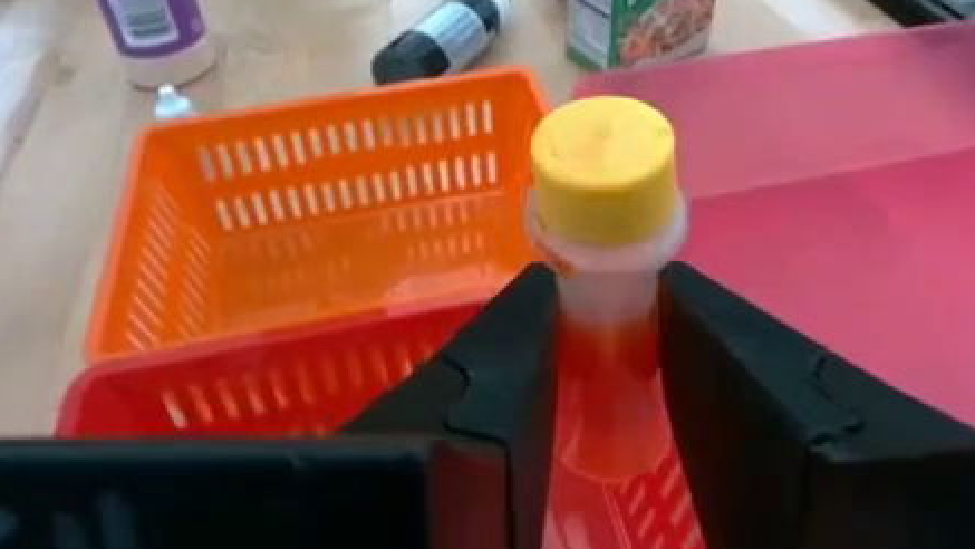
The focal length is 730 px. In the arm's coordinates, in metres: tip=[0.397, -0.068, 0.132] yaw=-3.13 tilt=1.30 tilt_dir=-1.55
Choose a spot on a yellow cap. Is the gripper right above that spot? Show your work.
Yellow cap: pixel (603, 141)
Where the gripper would land: (607, 290)
Gap right in the image ≈ -0.002 m
Gap up in the image ≈ -0.002 m
Image right, in the arm's axes = (cos(yaw), sin(yaw)) = (cos(-3.13), sin(-3.13)) = (-1.000, -0.012)
Image up, in the arm's axes = (-sin(yaw), cos(yaw)) = (0.012, -1.000)
Move = gap right × image right + gap up × image up = -0.002 × (-1.000, -0.012) + (-0.002) × (0.012, -1.000) = (0.002, 0.002) m
New position = tip + move = (0.397, -0.068) + (0.002, 0.002) = (0.399, -0.066) m
Length of the move = √(0.002² + 0.002²) = 0.003 m
Lined up (within 0.02 m)? 0.003 < 0.02, so yes
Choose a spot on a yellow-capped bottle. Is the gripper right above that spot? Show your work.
Yellow-capped bottle: pixel (607, 217)
Where the gripper would land: (607, 290)
Gap right in the image ≈ -0.002 m
Gap up in the image ≈ -0.010 m (as if seen from straight overhead; perspective puts the point's pixel above the landing spot)
Image right, in the arm's axes = (cos(yaw), sin(yaw)) = (cos(-3.13), sin(-3.13)) = (-1.000, -0.012)
Image up, in the arm's axes = (-sin(yaw), cos(yaw)) = (0.012, -1.000)
Move = gap right × image right + gap up × image up = -0.002 × (-1.000, -0.012) + (-0.010) × (0.012, -1.000) = (0.002, 0.010) m
New position = tip + move = (0.397, -0.068) + (0.002, 0.010) = (0.399, -0.058) m
Length of the move = √(0.002² + 0.010²) = 0.010 m
Lined up (within 0.02 m)? 0.010 < 0.02, so yes
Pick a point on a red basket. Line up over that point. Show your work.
Red basket: pixel (271, 384)
Where the gripper would land: (607, 290)
Gap right in the image ≈ -0.088 m
Gap up in the image ≈ 0.051 m (as if seen from straight overhead; perspective puts the point's pixel below the landing spot)
Image right, in the arm's axes = (cos(yaw), sin(yaw)) = (cos(-3.13), sin(-3.13)) = (-1.000, -0.012)
Image up, in the arm's axes = (-sin(yaw), cos(yaw)) = (0.012, -1.000)
Move = gap right × image right + gap up × image up = -0.088 × (-1.000, -0.012) + 0.051 × (0.012, -1.000) = (0.089, -0.050) m
New position = tip + move = (0.397, -0.068) + (0.089, -0.050) = (0.486, -0.118) m
Length of the move = √(0.089² + (-0.050)²) = 0.102 m
Lined up before moving (within 0.02 m)? 0.102 ≥ 0.02, so no
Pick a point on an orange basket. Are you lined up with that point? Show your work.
Orange basket: pixel (320, 208)
Where the gripper would land: (607, 290)
Gap right in the image ≈ -0.105 m
Gap up in the image ≈ 0.157 m
Image right, in the arm's axes = (cos(yaw), sin(yaw)) = (cos(-3.13), sin(-3.13)) = (-1.000, -0.012)
Image up, in the arm's axes = (-sin(yaw), cos(yaw)) = (0.012, -1.000)
Move = gap right × image right + gap up × image up = -0.105 × (-1.000, -0.012) + 0.157 × (0.012, -1.000) = (0.107, -0.156) m
New position = tip + move = (0.397, -0.068) + (0.107, -0.156) = (0.504, -0.224) m
Length of the move = √(0.107² + (-0.156)²) = 0.189 m
Lined up (within 0.02 m)? 0.189 ≥ 0.02, so no
